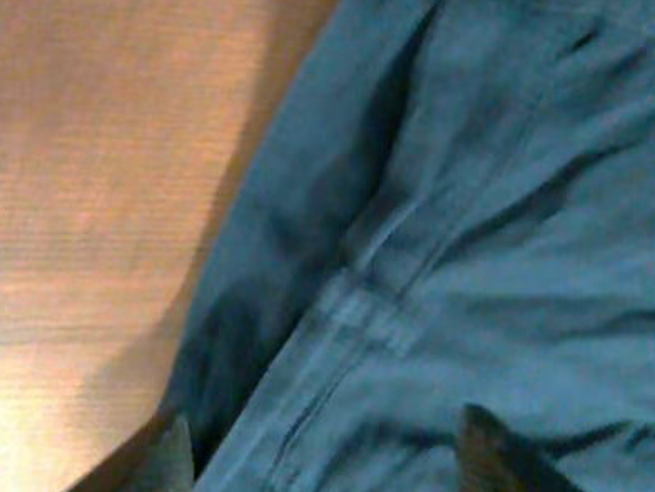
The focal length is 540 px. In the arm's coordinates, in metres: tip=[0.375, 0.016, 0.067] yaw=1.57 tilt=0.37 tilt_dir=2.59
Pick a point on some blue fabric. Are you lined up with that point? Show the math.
Blue fabric: at (538, 238)
Going straight down, the gripper lands at: (279, 323)
Offset right in the picture ≈ 0.081 m
Offset up in the picture ≈ 0.024 m
Picture right, in the arm's axes = (cos(yaw), sin(yaw)) = (cos(1.57), sin(1.57)) = (0.001, 1.000)
Picture up, in the arm's axes = (-sin(yaw), cos(yaw)) = (-1.000, 0.001)
Move = offset right × picture right + offset up × picture up = 0.081 × (0.001, 1.000) + 0.024 × (-1.000, 0.001) = (-0.024, 0.081) m
Target = tip + move = (0.375, 0.016) + (-0.024, 0.081) = (0.351, 0.097) m
Distance to move = √((-0.024)² + 0.081²) = 0.084 m
Lined up (within 0.02 m)? 0.084 ≥ 0.02, so no
